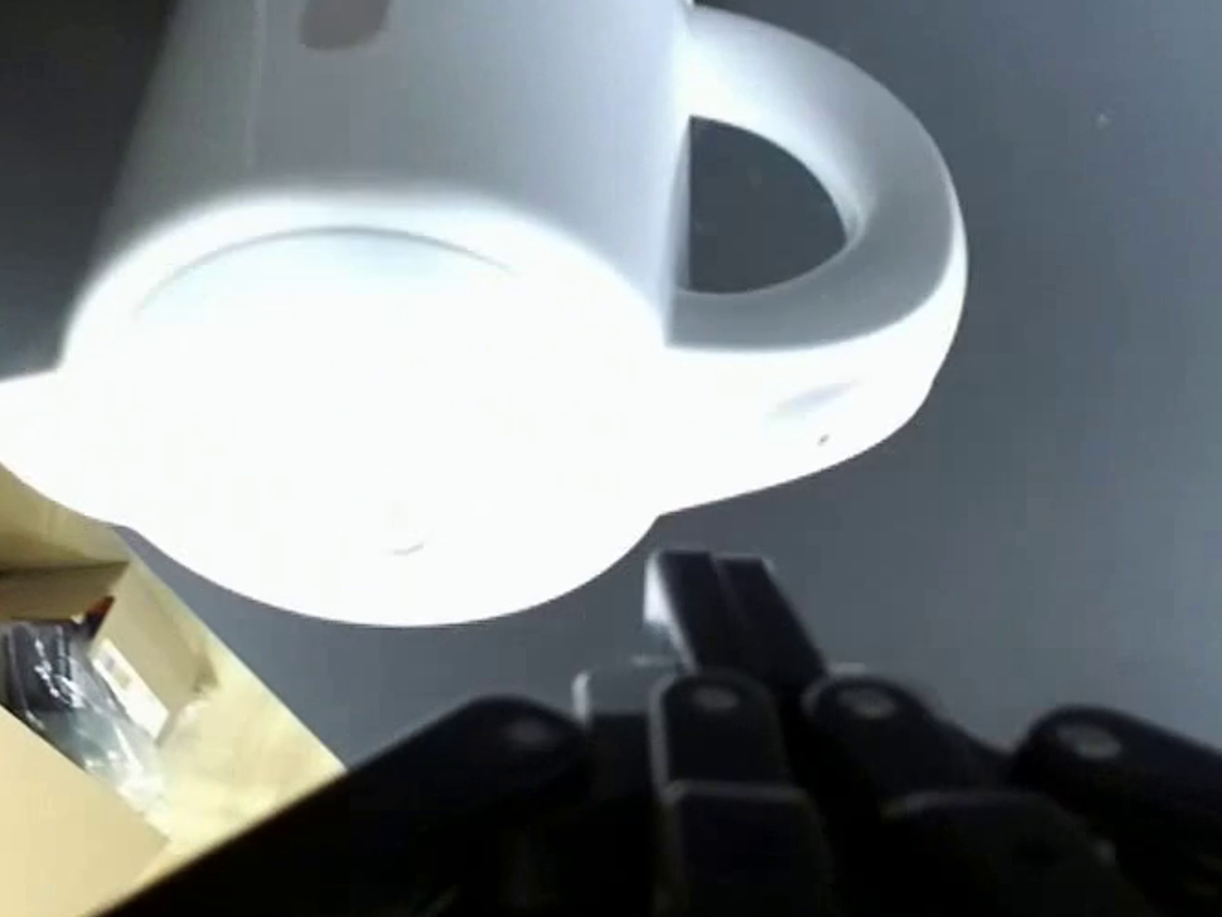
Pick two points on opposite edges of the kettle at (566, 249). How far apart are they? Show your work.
Real size: about 16.2 cm
Endpoints: (140, 122), (942, 362)
Size in pixels = sqrt((942 - 140)^2 + (362 - 122)^2) = 837 px
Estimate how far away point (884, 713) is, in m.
0.127
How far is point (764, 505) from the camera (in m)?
0.540
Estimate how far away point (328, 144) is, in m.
0.227
